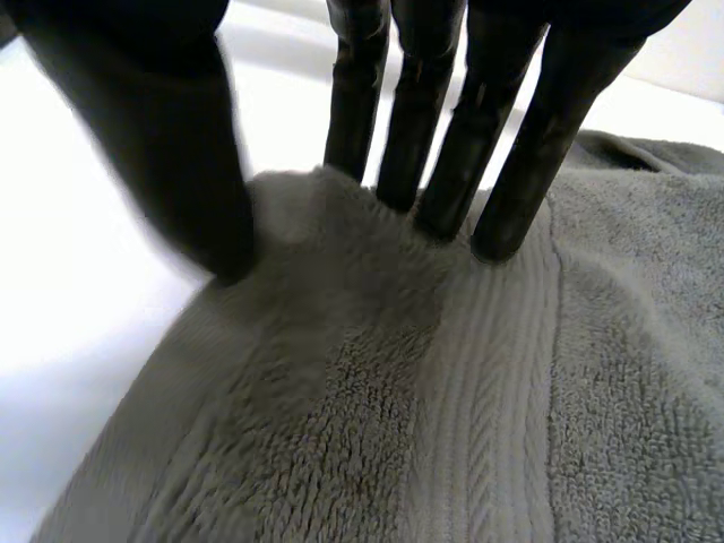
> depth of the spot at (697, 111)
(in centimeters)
62.0 centimeters from the camera.
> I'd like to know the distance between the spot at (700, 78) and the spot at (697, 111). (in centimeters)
Looks like 10.5 centimeters.
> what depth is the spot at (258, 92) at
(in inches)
13.9 inches from the camera.
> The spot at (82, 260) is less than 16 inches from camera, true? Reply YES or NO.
YES
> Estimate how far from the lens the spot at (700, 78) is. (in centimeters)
Depth: 67.9 centimeters.
